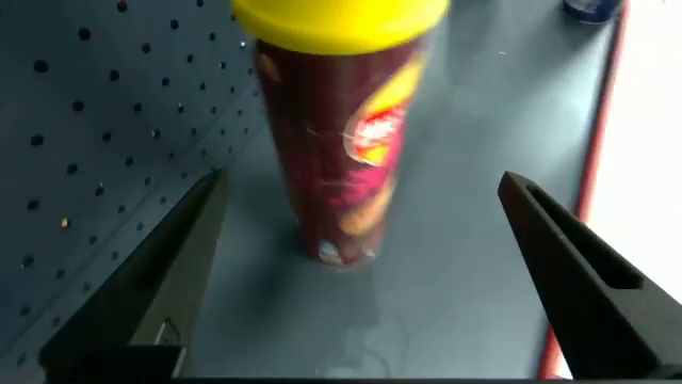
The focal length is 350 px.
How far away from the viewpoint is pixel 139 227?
0.874 feet

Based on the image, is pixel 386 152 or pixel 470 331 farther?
pixel 470 331

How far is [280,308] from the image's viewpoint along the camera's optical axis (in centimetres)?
26.4

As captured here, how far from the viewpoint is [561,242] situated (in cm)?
9.0

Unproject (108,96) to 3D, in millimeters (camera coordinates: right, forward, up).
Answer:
(-136, 206, 59)

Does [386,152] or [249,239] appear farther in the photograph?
[249,239]

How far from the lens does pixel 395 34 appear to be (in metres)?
0.105

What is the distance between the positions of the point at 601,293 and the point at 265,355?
0.223m

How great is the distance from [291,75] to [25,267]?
20.3 cm

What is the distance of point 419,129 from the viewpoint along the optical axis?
13.59 inches

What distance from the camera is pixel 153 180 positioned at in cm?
26.3

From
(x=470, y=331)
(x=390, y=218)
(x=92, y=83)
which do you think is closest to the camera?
(x=92, y=83)

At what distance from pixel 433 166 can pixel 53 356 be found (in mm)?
299

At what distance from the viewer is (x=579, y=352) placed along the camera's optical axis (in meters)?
0.084

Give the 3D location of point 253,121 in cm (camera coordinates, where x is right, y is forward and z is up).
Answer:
(-8.2, 33.8, 7.3)

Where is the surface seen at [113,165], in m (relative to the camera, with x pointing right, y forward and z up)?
(-0.147, 0.228, 0.020)

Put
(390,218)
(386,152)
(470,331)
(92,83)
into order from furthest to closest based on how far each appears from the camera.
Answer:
1. (390,218)
2. (470,331)
3. (92,83)
4. (386,152)

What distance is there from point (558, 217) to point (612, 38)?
0.438 m

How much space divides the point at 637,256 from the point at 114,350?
36.1 centimetres

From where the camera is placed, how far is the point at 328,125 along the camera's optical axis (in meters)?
0.136

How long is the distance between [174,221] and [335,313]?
0.188m

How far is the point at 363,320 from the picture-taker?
0.257 meters

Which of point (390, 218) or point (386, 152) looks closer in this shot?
point (386, 152)
